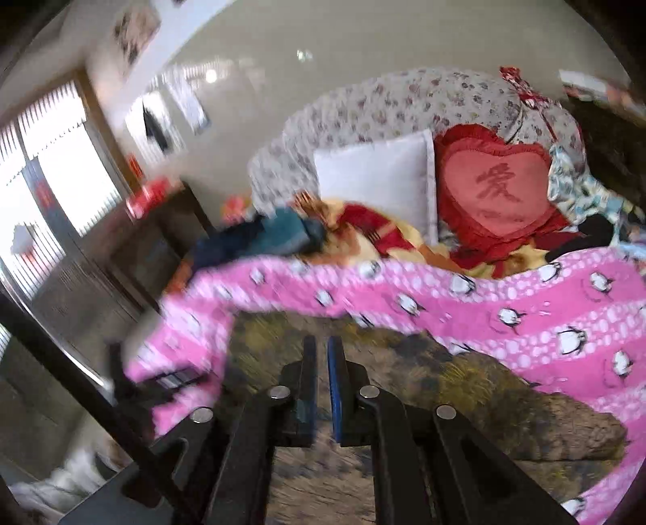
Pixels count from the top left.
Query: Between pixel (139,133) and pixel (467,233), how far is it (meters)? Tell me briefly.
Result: ~2.41 m
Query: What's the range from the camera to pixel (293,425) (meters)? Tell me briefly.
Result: That's 0.07 m.
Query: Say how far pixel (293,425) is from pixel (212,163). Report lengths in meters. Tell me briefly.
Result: They're about 1.75 m apart.
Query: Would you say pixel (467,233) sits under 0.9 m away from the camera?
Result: Yep.
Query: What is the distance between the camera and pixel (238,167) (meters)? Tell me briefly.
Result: I'd estimate 1.38 m.
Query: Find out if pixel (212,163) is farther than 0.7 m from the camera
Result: Yep.
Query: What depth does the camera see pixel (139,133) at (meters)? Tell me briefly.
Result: Depth: 1.44 m.
